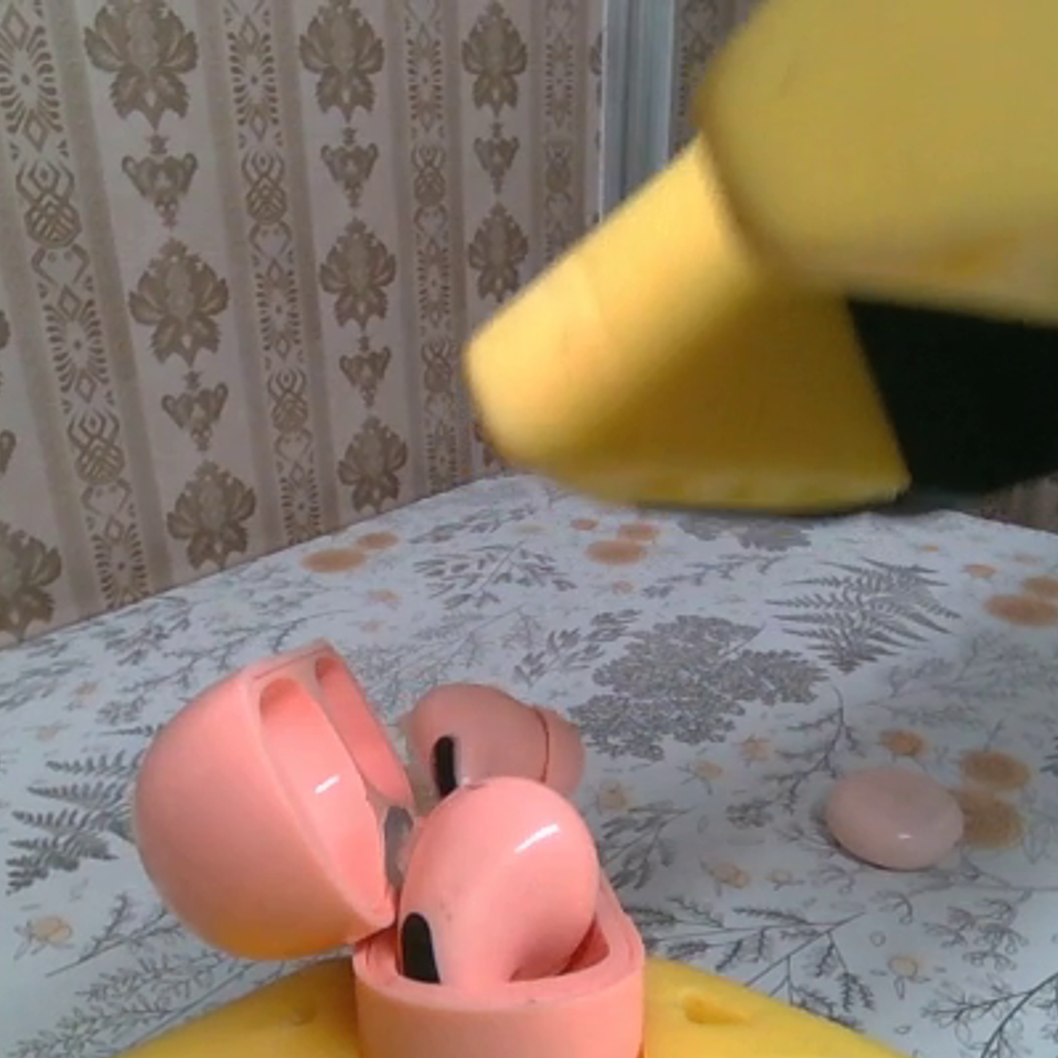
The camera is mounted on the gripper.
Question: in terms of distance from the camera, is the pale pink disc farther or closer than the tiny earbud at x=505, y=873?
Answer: farther

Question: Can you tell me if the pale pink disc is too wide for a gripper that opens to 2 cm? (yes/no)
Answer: yes

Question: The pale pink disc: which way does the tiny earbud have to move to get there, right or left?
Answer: right

